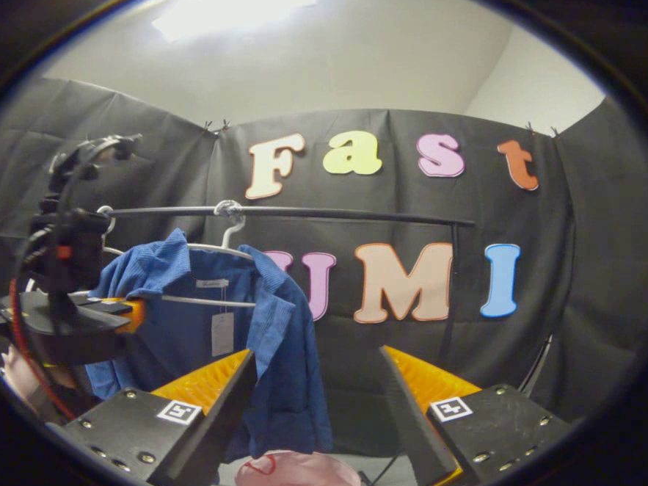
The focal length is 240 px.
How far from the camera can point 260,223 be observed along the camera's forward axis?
94.1cm

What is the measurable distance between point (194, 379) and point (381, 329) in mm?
750

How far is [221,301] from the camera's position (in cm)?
32.8

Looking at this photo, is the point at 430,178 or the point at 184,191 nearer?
the point at 430,178

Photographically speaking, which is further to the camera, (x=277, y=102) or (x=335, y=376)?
(x=277, y=102)

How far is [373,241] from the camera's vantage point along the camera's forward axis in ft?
2.624

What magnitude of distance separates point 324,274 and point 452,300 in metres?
0.478

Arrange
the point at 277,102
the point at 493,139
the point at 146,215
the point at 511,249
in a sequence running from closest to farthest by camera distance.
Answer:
the point at 146,215, the point at 511,249, the point at 493,139, the point at 277,102

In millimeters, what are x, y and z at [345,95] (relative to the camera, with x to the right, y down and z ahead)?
(190, -1407, 1585)

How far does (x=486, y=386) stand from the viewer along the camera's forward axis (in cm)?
58.2

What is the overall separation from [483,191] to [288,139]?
0.896 metres

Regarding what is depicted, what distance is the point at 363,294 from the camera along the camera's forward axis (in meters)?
0.773

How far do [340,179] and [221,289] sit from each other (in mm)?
707

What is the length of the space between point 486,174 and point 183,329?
107.1cm

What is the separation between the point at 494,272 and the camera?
65.5 cm

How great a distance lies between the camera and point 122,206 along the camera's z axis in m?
0.723

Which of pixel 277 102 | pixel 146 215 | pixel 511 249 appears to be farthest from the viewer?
pixel 277 102

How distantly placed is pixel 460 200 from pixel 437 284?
357 mm

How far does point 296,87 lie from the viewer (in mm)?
1640

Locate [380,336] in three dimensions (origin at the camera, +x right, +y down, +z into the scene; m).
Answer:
(0.200, 0.367, 0.738)

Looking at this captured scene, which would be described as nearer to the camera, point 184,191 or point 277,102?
point 184,191

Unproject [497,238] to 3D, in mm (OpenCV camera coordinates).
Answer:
(625, -27, 676)

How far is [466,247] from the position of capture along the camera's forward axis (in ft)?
2.318
